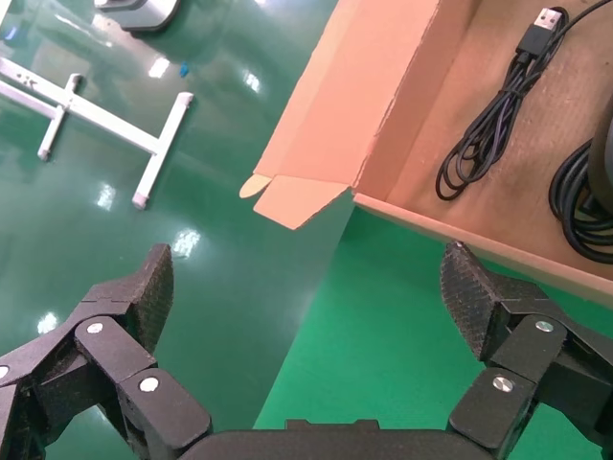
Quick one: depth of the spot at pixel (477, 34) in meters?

0.33 m

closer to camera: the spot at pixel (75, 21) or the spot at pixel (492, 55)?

the spot at pixel (492, 55)

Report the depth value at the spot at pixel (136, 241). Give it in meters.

1.61 m

